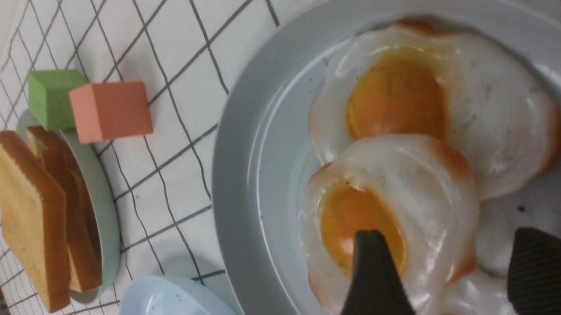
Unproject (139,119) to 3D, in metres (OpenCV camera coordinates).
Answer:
(-0.099, -0.030, 0.263)

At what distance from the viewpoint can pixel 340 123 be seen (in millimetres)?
159

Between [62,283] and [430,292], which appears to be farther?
[62,283]

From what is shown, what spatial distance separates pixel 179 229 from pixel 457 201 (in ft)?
0.655

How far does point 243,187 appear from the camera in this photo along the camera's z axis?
0.211 m

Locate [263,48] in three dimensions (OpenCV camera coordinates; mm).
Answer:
(-11, -49, 167)

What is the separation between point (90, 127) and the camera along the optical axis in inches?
9.94

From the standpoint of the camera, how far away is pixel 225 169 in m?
0.206

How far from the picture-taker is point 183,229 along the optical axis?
0.272 meters

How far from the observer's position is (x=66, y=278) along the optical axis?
1.088 feet

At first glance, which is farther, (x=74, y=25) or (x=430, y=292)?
(x=74, y=25)

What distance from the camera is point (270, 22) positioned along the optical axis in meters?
0.185

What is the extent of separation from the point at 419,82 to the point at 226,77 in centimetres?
11.1

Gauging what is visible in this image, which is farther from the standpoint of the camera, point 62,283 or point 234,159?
point 62,283

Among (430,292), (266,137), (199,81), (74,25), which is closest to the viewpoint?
(430,292)

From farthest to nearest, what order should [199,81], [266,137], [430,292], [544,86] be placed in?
[199,81] → [266,137] → [430,292] → [544,86]

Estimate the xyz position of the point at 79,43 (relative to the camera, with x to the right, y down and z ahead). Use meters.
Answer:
(-0.165, -0.096, 0.315)

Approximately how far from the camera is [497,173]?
0.127 metres

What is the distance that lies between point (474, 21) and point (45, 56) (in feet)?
1.226

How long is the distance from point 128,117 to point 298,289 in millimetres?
154

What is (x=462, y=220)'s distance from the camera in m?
0.125

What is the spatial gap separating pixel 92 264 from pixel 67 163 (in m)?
0.086

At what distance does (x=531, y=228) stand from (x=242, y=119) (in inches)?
5.06
